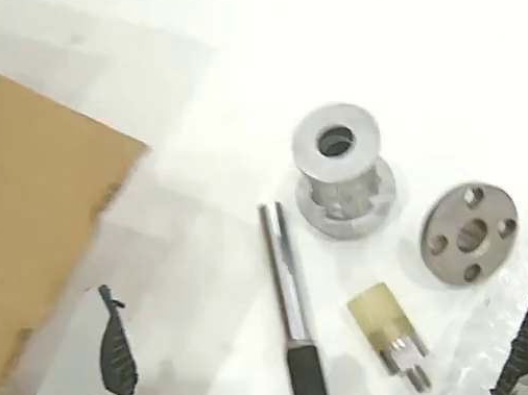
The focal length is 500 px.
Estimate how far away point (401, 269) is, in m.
0.291
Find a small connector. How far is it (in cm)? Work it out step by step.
Position in the image: (379, 315)
Opposite edges: (363, 291), (427, 391)
Size in pixels = √((427 - 363)² + (391 - 291)²) = 119 px
Real size ≈ 6.2 cm
Distance = focal length × real size / size in pixels = 500 × 6.2 / 119 = 26.1 cm
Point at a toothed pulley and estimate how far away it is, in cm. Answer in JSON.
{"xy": [343, 173], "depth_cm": 24.7}
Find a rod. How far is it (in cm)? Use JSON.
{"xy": [308, 375], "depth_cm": 26.6}
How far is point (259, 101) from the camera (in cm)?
34.6
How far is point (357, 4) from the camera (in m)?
0.356
